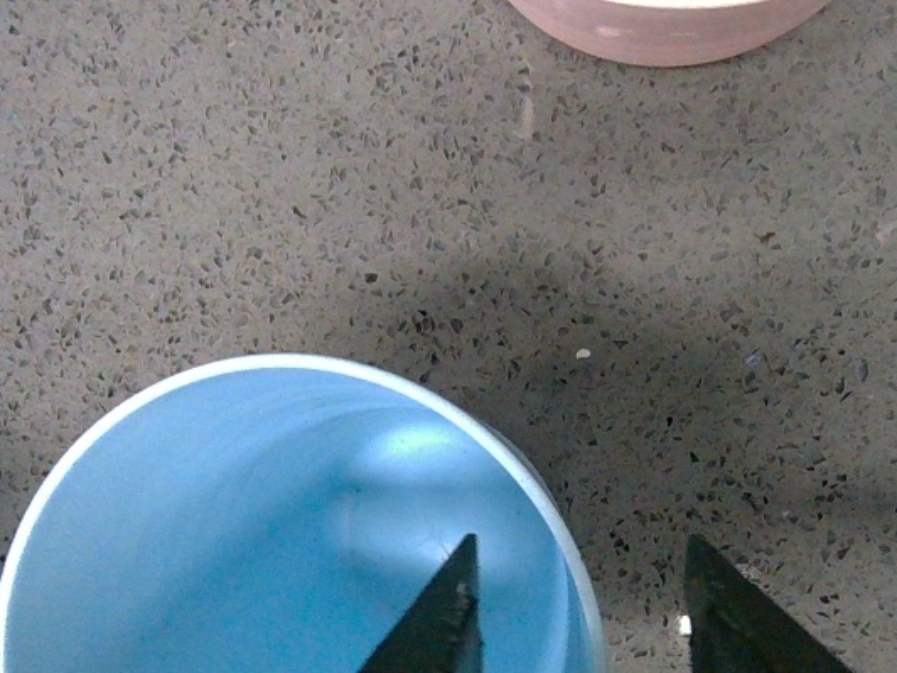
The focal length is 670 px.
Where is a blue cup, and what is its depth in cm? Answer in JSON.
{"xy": [235, 535], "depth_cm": 12.5}
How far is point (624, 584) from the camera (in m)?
0.153
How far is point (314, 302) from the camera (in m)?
0.162
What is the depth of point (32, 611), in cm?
8.5
